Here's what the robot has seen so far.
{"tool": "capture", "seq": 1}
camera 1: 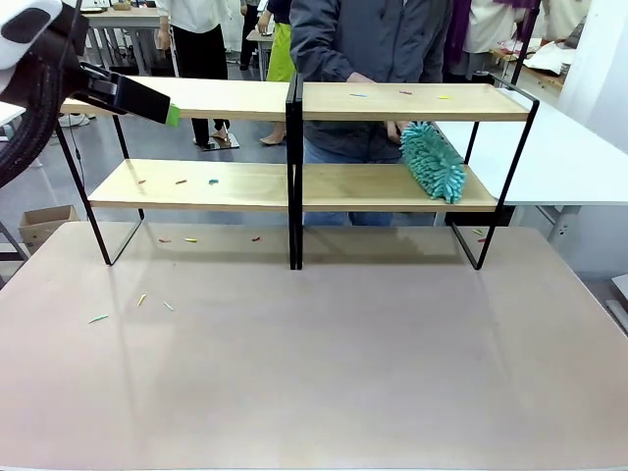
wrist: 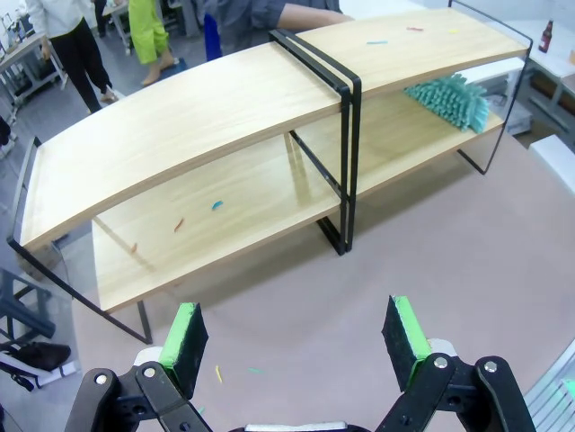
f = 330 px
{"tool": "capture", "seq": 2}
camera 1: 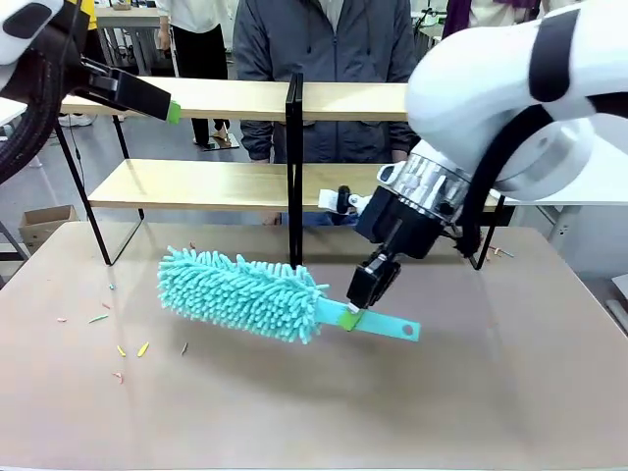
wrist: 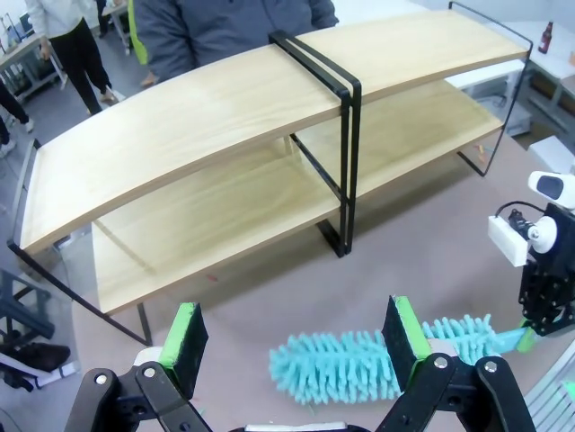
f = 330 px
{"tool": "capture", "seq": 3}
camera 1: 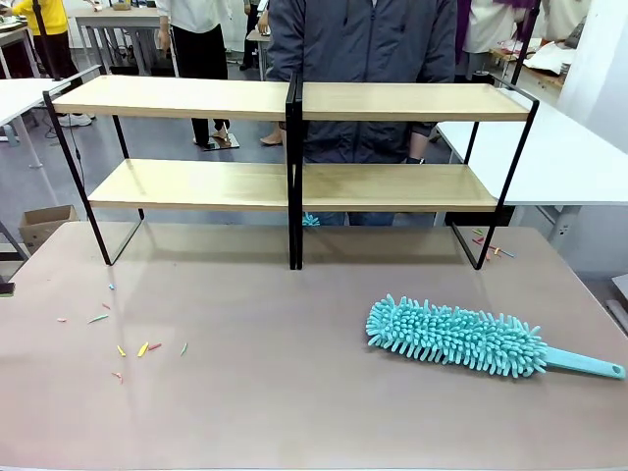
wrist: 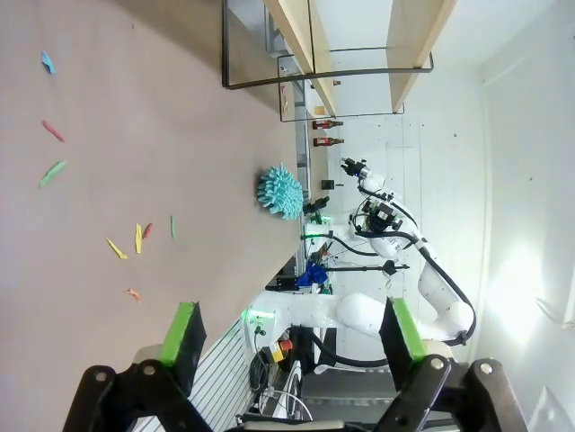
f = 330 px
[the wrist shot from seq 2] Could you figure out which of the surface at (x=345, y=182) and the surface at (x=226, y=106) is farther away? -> The surface at (x=345, y=182).
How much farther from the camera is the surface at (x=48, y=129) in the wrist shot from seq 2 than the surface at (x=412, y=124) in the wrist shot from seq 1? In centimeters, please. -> 173.5cm.
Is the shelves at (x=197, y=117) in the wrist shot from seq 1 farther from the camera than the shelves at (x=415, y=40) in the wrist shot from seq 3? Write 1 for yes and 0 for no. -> 0
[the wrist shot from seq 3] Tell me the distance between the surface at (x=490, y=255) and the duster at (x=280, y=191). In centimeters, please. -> 235.0cm.
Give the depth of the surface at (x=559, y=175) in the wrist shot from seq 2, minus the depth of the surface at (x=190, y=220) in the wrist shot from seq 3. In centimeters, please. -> -17.5cm.
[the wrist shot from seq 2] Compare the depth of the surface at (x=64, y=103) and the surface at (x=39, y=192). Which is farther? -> The surface at (x=64, y=103).
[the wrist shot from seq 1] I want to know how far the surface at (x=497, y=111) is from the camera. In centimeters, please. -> 138.2cm.
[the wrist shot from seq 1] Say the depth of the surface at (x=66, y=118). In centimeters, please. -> 231.7cm.
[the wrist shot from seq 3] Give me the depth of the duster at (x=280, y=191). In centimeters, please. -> 72.8cm.
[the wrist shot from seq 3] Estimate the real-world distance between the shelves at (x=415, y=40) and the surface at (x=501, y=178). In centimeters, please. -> 231.6cm.
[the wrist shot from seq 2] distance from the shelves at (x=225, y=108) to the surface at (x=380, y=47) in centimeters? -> 24.1cm.
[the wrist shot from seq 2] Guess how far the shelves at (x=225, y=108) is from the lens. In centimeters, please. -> 35.6cm.
